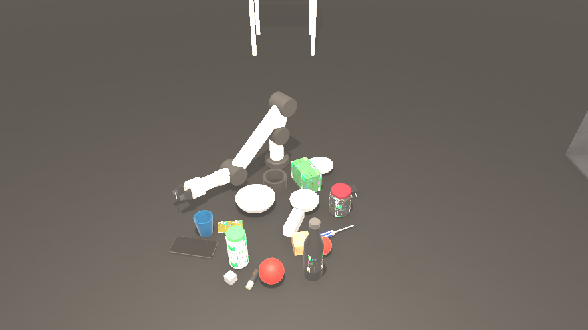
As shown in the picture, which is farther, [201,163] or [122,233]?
[201,163]

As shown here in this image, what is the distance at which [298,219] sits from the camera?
1392 mm

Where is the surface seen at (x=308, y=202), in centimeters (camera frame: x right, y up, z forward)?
(5.4, -14.0, 150.5)

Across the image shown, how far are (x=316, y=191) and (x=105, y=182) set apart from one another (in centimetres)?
84.4

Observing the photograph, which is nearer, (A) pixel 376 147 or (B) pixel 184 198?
(B) pixel 184 198

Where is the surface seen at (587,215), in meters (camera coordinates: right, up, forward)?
(1.067, -0.182, 1.457)

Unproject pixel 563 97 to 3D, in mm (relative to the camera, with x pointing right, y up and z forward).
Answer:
(1452, 367, 2158)

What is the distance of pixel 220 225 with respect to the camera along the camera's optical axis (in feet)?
4.646

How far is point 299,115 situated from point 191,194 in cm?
79.7

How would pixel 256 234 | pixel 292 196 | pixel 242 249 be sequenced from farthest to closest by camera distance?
pixel 292 196 > pixel 256 234 > pixel 242 249

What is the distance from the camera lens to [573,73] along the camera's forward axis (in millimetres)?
2392

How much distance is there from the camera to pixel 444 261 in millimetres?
1292

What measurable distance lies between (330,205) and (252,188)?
0.309 metres

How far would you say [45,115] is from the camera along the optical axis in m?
2.011

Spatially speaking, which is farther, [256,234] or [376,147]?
[376,147]

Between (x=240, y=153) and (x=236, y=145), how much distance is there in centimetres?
28.1

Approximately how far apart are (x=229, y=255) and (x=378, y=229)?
52.4cm

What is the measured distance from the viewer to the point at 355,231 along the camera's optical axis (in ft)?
4.582

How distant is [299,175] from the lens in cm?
153.9

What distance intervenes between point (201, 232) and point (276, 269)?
1.056ft

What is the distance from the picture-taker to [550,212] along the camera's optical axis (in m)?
1.468

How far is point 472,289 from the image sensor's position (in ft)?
3.967

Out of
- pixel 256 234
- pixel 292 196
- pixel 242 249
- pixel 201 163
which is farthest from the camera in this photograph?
pixel 201 163
